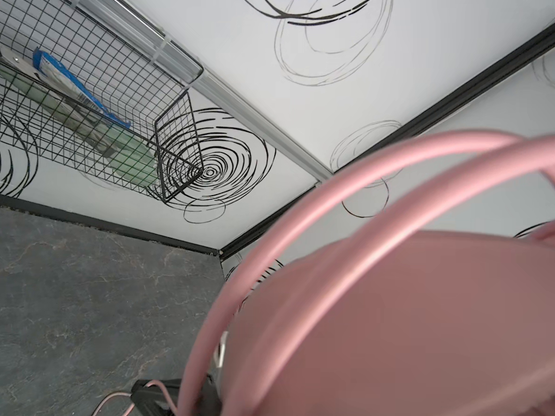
the surface at <51, 71> observed depth (cm) = 32.0
estimated 3D distance, the surface at <175, 16> to the surface at <199, 273> (cm) = 62.7
the surface at <97, 389> / the surface at <51, 71> distance (cm) = 48.7
closer one (the surface at <175, 16>, the surface at <89, 336>) = surface at <175, 16>
camera depth of the surface at <97, 389> (cm) = 50.4
point-to-point distance the surface at <200, 49>–the surface at <89, 336> (cm) = 51.5
the surface at <514, 112> depth value (cm) = 75.0
the surface at <200, 49> vs the surface at <199, 273> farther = surface at <199, 273>
